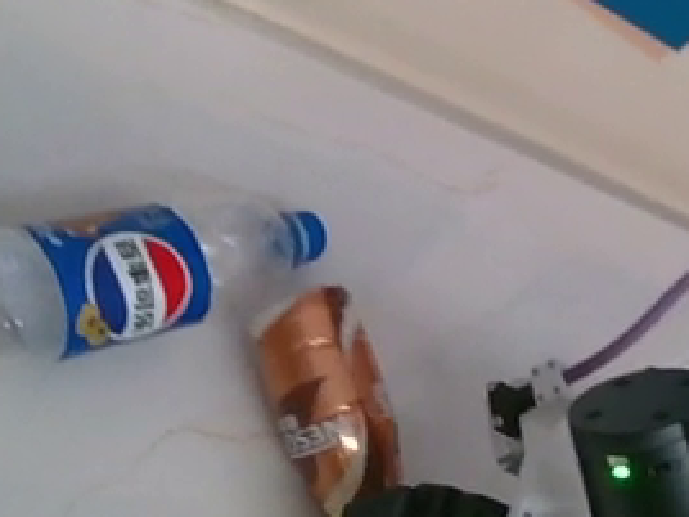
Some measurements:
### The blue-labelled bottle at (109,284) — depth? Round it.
45 cm.

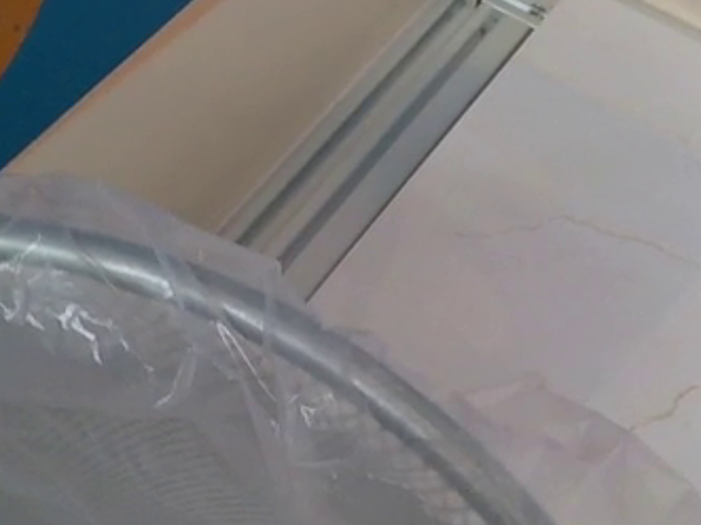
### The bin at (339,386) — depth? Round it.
12 cm.

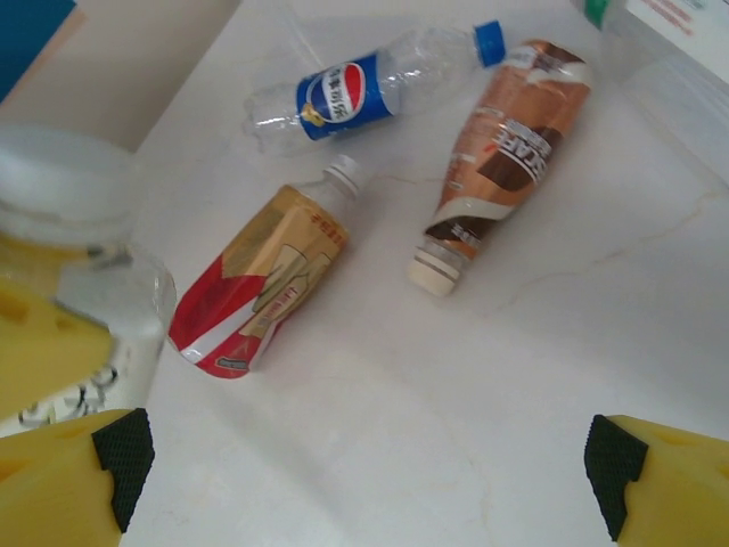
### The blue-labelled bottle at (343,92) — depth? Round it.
36 cm.

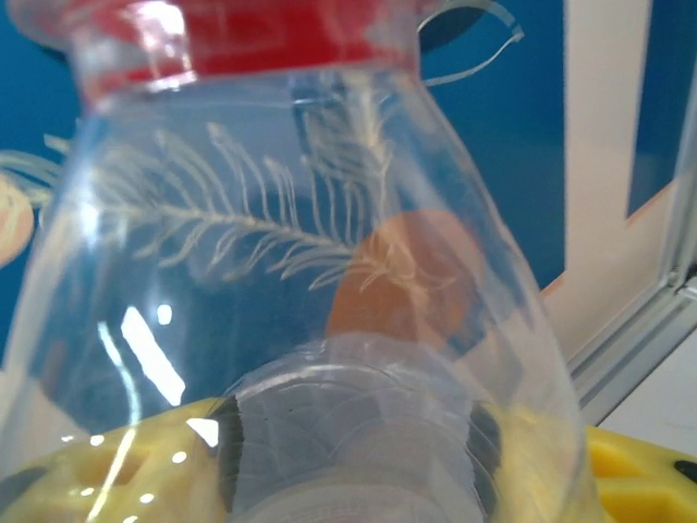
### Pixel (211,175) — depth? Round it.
21 cm.

